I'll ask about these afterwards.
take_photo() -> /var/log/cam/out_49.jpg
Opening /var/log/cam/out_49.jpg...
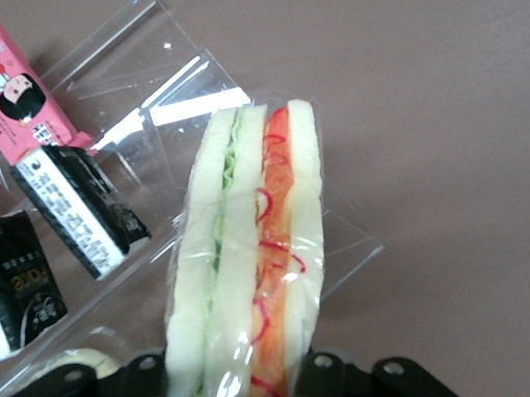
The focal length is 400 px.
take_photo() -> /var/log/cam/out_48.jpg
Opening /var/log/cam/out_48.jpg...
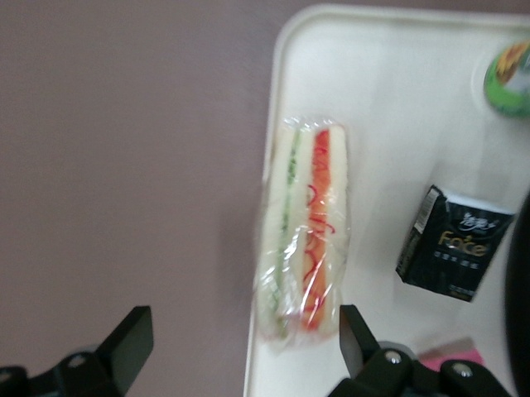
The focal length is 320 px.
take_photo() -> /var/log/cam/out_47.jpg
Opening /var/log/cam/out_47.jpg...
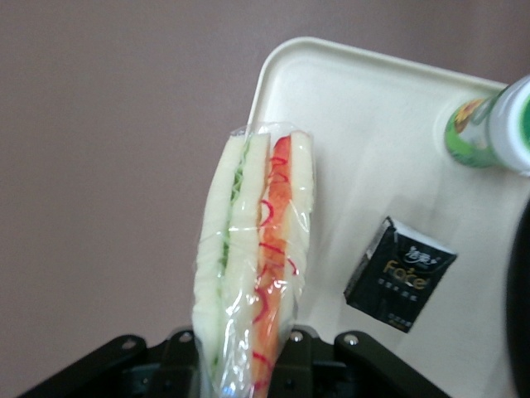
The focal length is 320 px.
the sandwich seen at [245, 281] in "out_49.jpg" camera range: 4.8 inches.
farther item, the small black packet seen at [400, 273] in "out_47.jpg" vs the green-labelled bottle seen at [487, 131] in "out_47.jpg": The small black packet.
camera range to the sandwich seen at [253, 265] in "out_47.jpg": 4.9 inches.
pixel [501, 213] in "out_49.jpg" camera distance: 14.0 inches.
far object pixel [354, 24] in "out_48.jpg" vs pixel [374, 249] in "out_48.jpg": Pixel [374, 249] in "out_48.jpg".
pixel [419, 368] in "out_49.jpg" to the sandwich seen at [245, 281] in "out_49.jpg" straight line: 2.1 inches.
